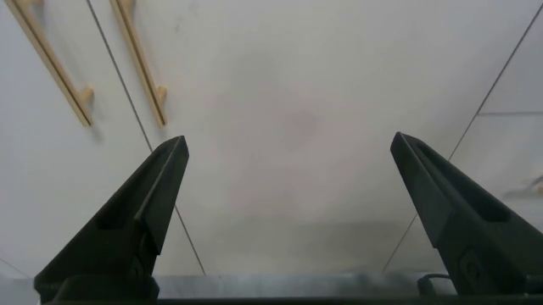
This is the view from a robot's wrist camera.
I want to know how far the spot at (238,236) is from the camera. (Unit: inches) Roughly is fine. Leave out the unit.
19

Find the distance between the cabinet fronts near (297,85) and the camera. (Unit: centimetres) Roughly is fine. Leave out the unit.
26

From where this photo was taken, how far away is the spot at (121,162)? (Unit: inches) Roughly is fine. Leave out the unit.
13

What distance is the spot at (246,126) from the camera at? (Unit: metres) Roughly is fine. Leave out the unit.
0.30

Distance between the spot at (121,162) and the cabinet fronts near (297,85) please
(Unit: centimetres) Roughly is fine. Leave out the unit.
23

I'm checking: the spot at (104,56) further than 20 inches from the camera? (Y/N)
N

